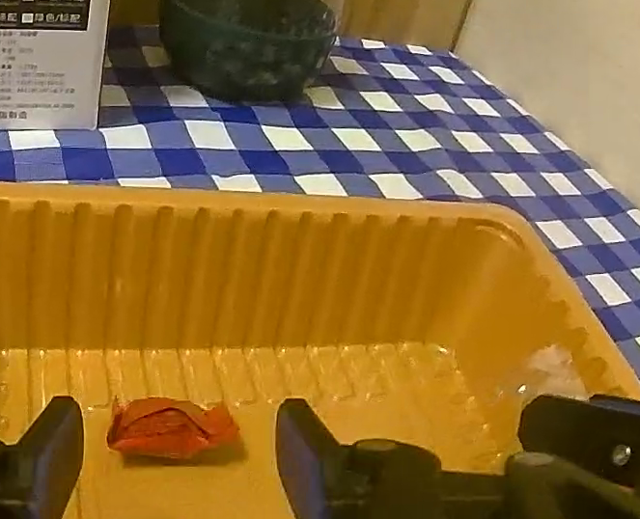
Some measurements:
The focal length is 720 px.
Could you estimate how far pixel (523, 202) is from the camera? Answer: That's 50.2 cm.
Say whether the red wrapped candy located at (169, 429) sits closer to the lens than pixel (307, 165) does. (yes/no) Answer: Yes
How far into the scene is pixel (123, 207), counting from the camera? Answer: It's about 26.3 cm away.
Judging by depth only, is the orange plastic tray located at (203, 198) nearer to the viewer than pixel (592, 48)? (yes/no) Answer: Yes
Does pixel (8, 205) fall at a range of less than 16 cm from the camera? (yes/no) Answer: No
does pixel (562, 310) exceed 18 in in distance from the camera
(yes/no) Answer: No
